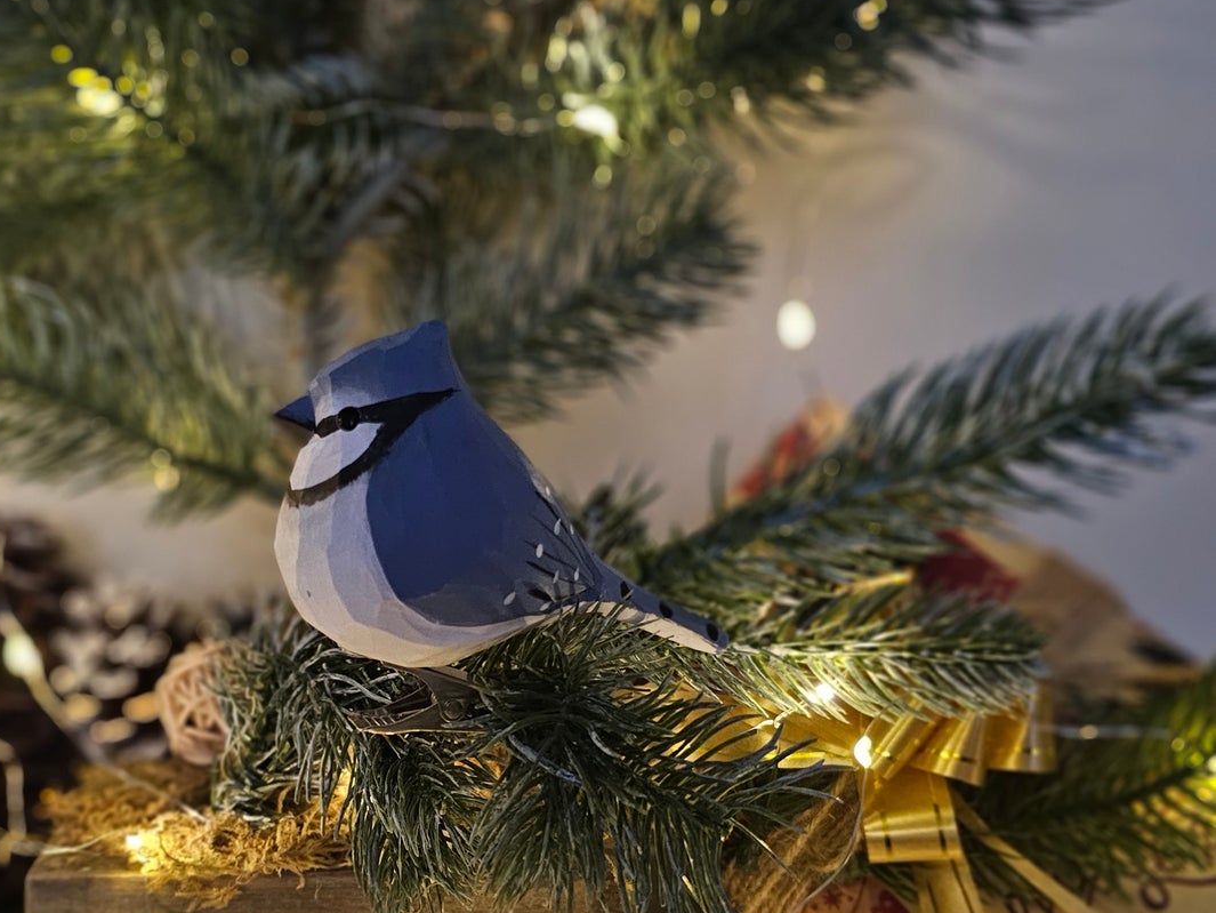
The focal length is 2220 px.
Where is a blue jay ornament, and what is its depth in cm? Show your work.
Pixel: (431, 526)
Edge pixels: (306, 397), (698, 650)
Span in the image = √((698 − 306)² + (650 − 397)²) = 467 px
Real span ≈ 8.1 cm
Depth = focal length × real span / span in the image = 2220 × 8.1 / 467 = 38.5 cm
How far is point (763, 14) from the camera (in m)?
0.497
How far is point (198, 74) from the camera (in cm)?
48.6
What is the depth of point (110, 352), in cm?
51.9
